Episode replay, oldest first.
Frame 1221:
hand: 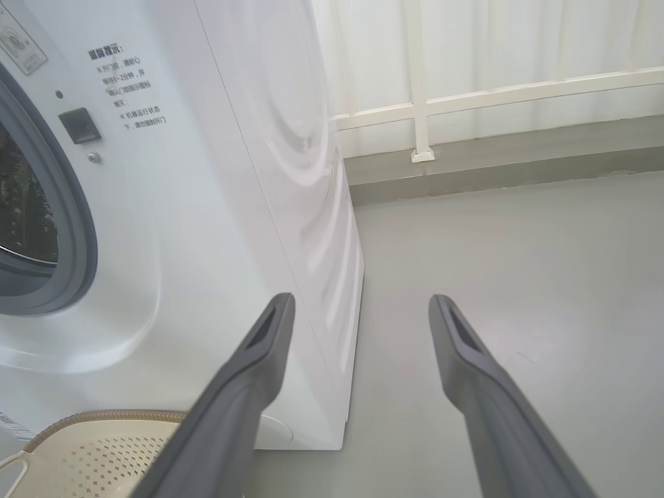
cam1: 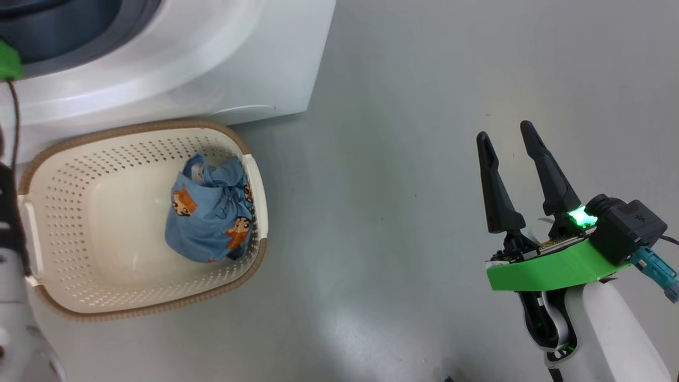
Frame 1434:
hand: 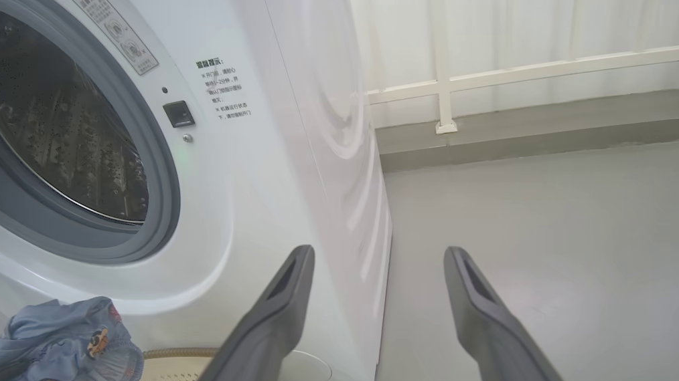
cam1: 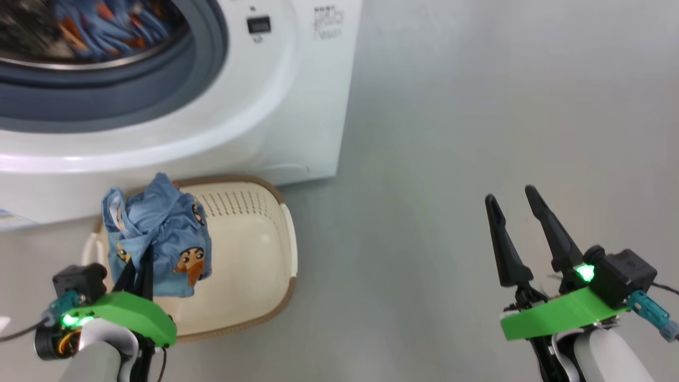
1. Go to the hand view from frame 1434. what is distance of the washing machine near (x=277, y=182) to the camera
Roughly 311mm.
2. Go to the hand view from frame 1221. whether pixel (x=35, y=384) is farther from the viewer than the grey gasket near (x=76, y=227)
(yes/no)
yes
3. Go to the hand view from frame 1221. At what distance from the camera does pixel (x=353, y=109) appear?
Estimated at 1111mm.
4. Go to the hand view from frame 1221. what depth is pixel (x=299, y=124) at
The depth is 407mm.
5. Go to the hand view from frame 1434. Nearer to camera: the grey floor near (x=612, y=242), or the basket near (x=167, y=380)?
The basket is nearer the lens.
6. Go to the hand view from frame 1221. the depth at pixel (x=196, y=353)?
It's 349mm away.
